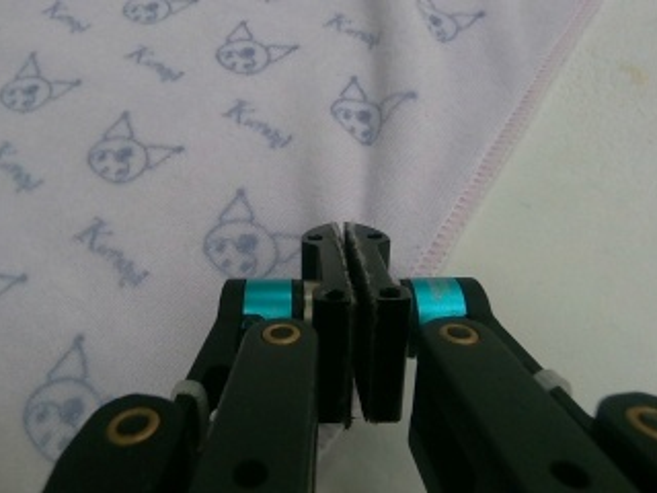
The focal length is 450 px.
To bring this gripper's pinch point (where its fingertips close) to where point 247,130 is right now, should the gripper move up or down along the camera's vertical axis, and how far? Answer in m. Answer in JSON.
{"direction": "up", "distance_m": 0.045}

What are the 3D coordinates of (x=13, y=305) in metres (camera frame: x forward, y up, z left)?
(0.111, -0.015, 0.083)

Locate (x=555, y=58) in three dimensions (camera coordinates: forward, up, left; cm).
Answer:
(16.1, 6.5, -7.9)

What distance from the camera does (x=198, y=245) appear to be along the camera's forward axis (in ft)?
0.387

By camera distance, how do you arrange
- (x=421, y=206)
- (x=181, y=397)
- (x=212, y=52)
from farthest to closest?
(x=212, y=52)
(x=421, y=206)
(x=181, y=397)

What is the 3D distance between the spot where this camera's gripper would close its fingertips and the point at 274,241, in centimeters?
1.6

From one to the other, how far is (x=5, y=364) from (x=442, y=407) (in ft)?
0.327

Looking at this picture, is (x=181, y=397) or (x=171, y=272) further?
(x=171, y=272)

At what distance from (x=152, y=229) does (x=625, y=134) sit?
14.5 centimetres

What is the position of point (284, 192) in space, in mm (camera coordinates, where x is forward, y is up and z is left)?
(134, 16, 13)

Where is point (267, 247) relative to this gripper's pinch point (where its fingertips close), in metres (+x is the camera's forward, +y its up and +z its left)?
(0.001, 0.006, 0.016)

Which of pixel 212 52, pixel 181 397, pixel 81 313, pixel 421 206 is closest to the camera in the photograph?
pixel 181 397

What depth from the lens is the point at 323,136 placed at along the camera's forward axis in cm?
14.1

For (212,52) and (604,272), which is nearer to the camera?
(604,272)

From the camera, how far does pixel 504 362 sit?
0.064 meters

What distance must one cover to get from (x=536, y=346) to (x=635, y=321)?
0.026 metres

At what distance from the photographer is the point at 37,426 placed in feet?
0.302

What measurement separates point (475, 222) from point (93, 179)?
0.384ft

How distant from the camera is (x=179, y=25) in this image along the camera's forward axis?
0.172 m

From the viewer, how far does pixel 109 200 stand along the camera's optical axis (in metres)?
0.131

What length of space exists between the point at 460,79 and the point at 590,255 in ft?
0.239

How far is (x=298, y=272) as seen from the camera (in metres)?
0.109

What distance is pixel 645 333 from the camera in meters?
0.113

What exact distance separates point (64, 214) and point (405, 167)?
0.104 m

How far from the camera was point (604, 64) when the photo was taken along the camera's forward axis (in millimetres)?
159

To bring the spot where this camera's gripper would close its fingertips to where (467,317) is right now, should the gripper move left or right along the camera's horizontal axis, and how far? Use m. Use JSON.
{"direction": "right", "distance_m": 0.024}
